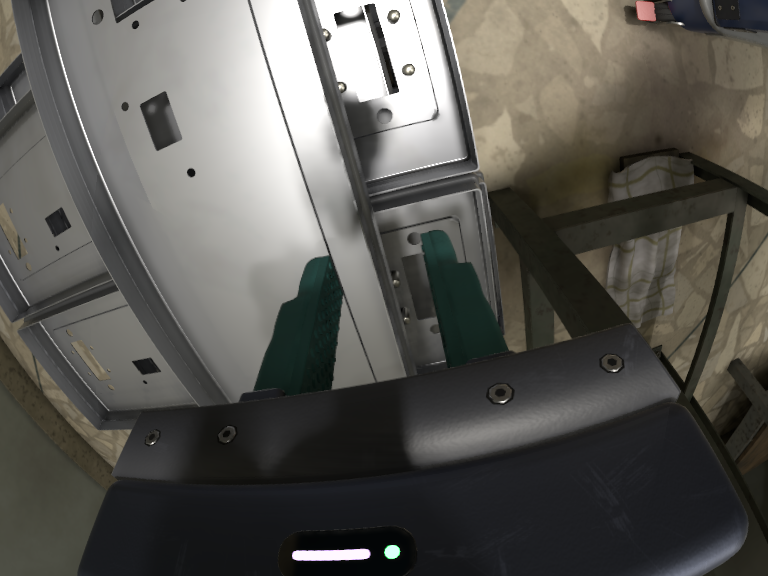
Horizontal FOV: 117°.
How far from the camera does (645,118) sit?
48.6cm

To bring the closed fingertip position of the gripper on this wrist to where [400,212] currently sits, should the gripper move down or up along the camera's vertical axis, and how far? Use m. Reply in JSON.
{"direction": "up", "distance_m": 0.033}

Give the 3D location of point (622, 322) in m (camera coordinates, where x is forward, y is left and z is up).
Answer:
(0.268, -0.198, -0.029)

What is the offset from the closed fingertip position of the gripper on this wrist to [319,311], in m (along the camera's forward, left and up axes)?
(-0.033, 0.019, -0.017)

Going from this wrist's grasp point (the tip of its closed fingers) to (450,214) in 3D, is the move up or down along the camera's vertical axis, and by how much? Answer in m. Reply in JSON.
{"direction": "up", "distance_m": 0.032}

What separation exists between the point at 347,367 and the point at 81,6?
26.0 centimetres

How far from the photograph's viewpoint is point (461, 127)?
181 mm

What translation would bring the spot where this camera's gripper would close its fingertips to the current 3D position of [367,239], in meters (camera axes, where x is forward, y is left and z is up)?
(0.001, 0.005, 0.010)

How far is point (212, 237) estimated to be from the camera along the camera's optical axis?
17.8cm

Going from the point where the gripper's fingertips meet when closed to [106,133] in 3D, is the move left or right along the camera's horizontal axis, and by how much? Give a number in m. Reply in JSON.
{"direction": "left", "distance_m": 0.141}

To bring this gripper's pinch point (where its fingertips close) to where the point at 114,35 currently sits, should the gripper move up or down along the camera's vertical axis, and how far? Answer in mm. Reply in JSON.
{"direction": "up", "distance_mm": 111}

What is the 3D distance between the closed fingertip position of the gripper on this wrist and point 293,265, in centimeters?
5.7

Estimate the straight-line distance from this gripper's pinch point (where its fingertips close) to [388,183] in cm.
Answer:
4.9

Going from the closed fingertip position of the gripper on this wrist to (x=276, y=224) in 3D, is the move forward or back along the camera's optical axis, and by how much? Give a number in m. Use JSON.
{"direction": "forward", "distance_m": 0.023}

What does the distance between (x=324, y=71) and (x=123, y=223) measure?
139 millimetres

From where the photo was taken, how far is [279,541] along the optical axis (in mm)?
43

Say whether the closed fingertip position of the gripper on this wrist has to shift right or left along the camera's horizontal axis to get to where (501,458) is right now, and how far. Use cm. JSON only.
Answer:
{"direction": "right", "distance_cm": 1.8}

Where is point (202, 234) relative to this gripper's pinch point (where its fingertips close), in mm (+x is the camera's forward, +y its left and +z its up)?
(24, 92, 18)

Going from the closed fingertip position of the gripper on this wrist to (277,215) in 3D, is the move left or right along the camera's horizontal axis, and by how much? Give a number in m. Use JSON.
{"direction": "left", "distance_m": 0.050}

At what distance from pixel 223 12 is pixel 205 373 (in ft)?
0.697
